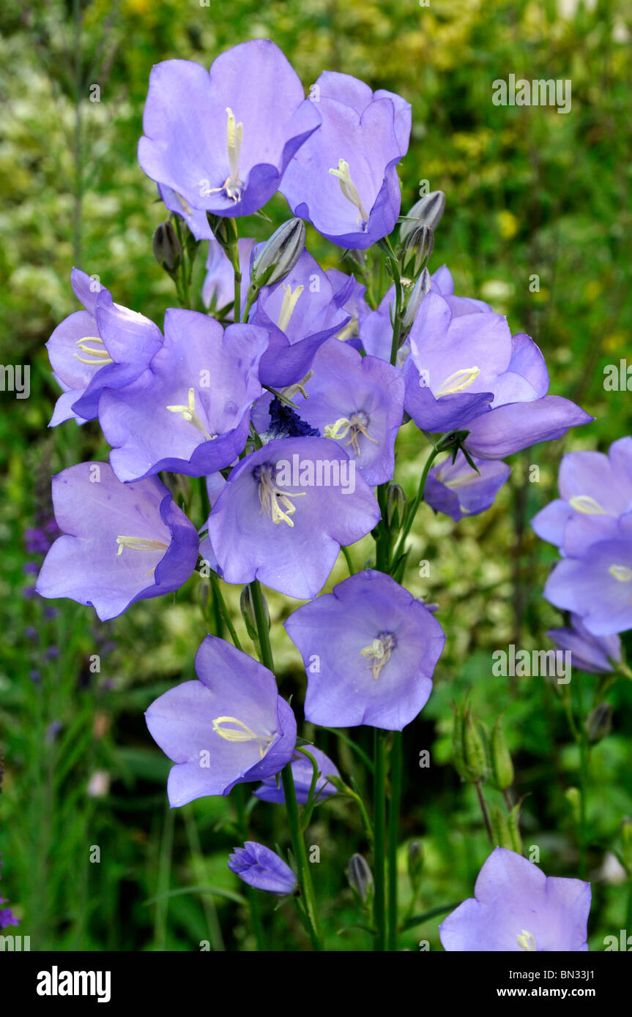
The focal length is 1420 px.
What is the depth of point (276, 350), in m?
0.376
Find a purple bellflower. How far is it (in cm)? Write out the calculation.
Location: (224, 128)
Opposite edges: (161, 187), (289, 65)
Span in pixels = √((289 − 161)² + (187 − 65)²) = 177 px
True span ≈ 5.2 cm
Distance = focal length × true span ÷ span in pixels = 1420 × 5.2 ÷ 177 = 41.7 cm
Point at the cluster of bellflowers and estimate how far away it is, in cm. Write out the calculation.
Location: (293, 455)
Opposite edges: (244, 46), (378, 943)
Span in pixels = √((378 − 244)² + (943 − 46)²) = 907 px
True span ≈ 26.3 cm
Distance = focal length × true span ÷ span in pixels = 1420 × 26.3 ÷ 907 = 41.2 cm
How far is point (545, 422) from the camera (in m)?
0.417
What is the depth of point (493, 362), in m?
0.427
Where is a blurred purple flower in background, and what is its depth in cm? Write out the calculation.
Location: (518, 910)
Opposite edges: (439, 926), (589, 904)
Span in pixels = √((589 − 439)² + (926 − 904)²) = 152 px
True span ≈ 4.4 cm
Distance = focal length × true span ÷ span in pixels = 1420 × 4.4 ÷ 152 = 41.1 cm
